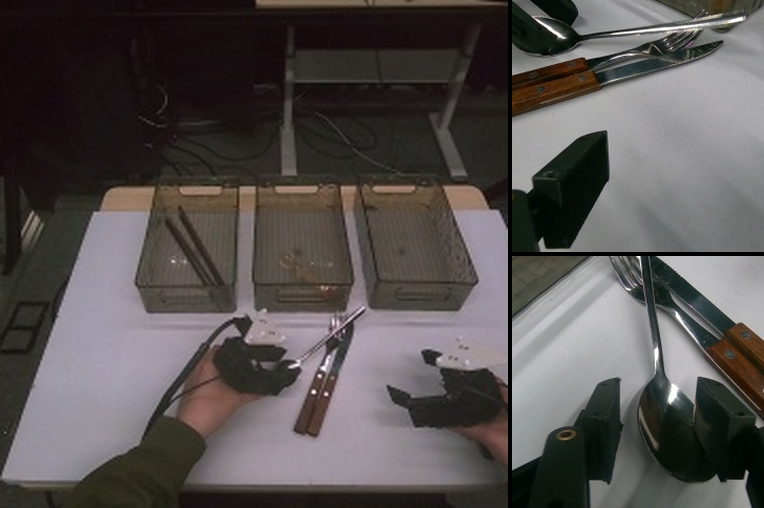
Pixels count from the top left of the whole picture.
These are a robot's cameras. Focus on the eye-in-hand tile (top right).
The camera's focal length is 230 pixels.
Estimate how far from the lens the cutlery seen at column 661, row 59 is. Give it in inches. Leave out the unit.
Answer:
7
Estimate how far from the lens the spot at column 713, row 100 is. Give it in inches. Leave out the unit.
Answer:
6
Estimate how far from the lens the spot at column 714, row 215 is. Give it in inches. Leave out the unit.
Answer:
4
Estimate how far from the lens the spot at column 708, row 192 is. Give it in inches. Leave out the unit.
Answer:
5
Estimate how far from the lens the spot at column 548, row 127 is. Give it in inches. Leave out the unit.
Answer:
6
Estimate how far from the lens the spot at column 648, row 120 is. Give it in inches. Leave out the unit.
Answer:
6
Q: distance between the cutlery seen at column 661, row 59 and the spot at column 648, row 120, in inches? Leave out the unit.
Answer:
2
